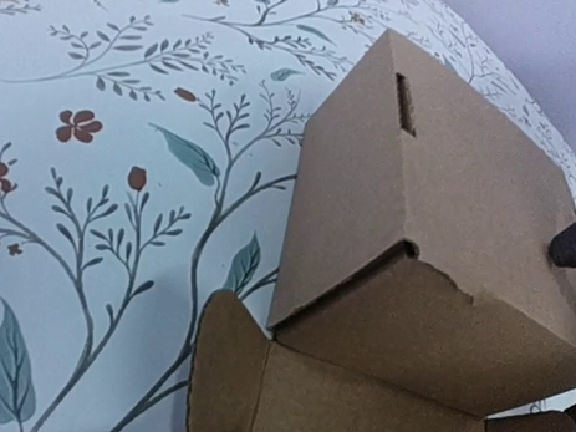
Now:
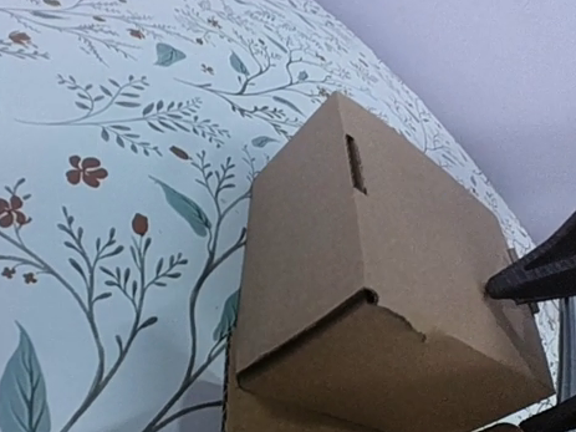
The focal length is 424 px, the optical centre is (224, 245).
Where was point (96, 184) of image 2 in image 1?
[89, 139]
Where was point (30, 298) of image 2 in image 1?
[15, 270]
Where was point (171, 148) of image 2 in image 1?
[175, 91]
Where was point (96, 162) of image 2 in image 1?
[90, 115]
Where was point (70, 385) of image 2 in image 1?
[56, 361]
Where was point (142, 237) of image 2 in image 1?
[139, 192]
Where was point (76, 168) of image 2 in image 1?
[67, 124]
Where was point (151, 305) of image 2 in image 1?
[147, 268]
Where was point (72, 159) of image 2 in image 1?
[63, 115]
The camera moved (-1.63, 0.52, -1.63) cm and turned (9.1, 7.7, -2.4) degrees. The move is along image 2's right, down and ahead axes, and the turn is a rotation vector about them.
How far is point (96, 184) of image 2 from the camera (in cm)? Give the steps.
Same point in image 1: (89, 139)
Lens distortion: too large to triangulate
Depth ~ 14.9 cm
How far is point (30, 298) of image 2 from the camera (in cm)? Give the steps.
Same point in image 1: (15, 270)
Lens distortion: too large to triangulate
Depth ~ 11.2 cm
